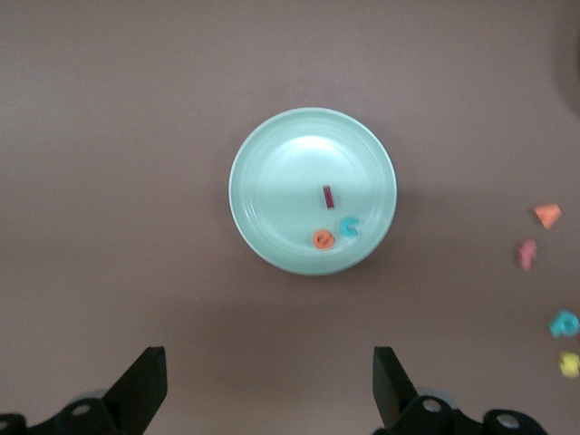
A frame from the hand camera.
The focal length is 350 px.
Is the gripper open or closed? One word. Open
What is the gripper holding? Nothing
After going 540 mm forward, am I still short of the green plate at [272, 182]? Reply YES or NO. NO
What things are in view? A pale green plate, several small colourful letter-like pieces and two black gripper fingers are on or above a brownish surface.
